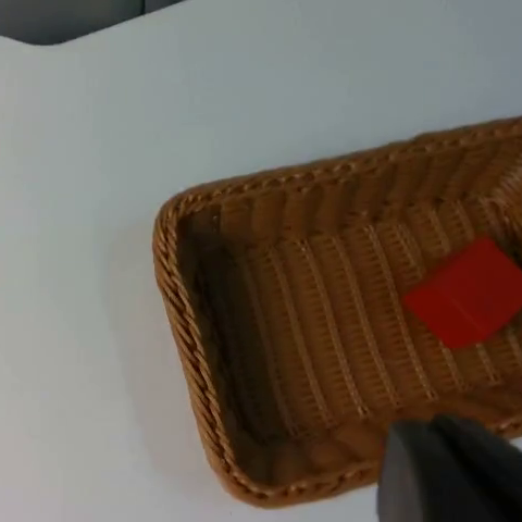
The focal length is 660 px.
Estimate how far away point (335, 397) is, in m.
0.448
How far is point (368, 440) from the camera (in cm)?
41.1
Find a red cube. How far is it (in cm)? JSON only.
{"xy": [468, 298], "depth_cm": 43.9}
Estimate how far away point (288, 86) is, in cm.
51.5
